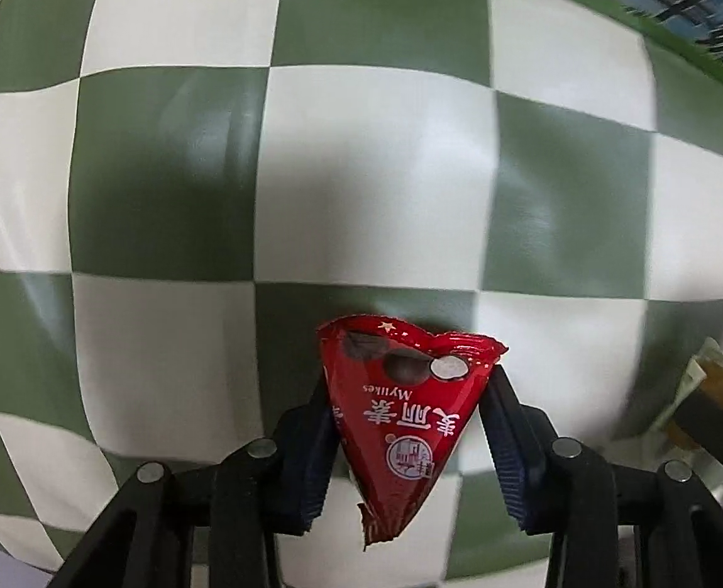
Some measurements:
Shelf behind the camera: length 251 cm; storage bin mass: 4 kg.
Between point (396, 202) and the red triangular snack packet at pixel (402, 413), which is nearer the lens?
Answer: The red triangular snack packet at pixel (402, 413).
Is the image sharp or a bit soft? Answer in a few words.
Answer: A bit soft and grainy
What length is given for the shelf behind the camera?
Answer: The shelf's length is given as 251 cm.
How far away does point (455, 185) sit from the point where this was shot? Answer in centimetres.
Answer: 11.4 cm.
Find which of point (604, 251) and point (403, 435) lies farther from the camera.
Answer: Point (604, 251).
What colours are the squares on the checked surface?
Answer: The squares are green and white.
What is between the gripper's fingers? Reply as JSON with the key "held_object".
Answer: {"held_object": "triangular snack packet"}
